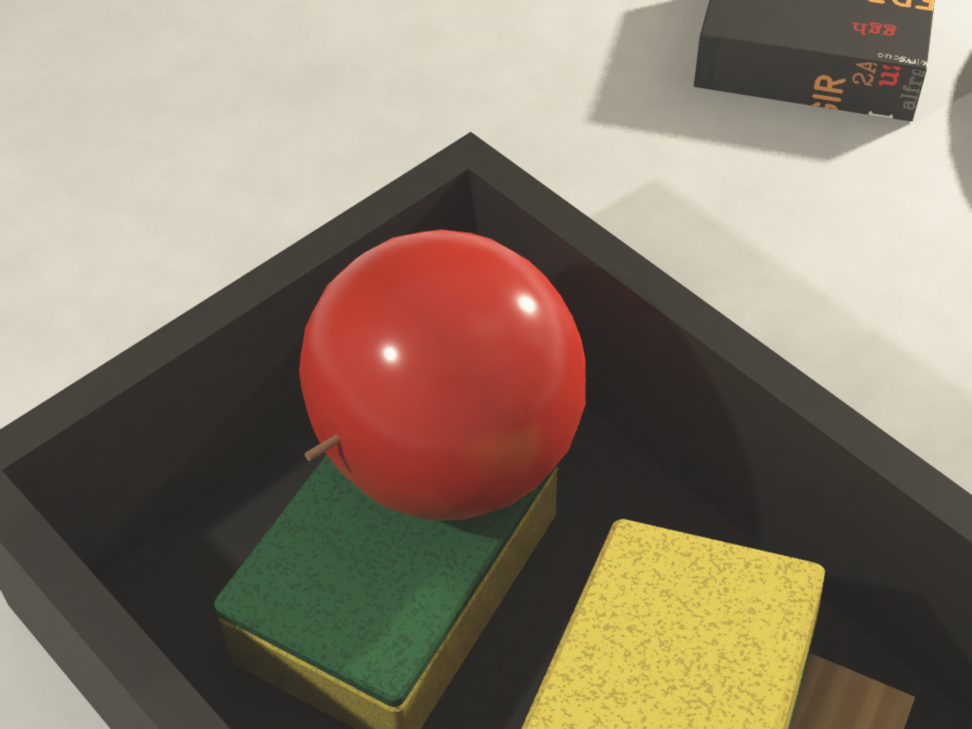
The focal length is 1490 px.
The camera sees the spot at pixel (850, 232) at a depth of 568 millimeters.
The depth of the sponge @ (373, 598) is 426 millimeters.
The vector from the spot at pixel (181, 102) to the sponge @ (373, 598) has a length of 280 millimeters.
The camera sees the spot at pixel (25, 428) at a depth of 420 millimeters.
Going straight from the spot at pixel (25, 428) to the spot at pixel (905, 633) covers 262 millimeters.
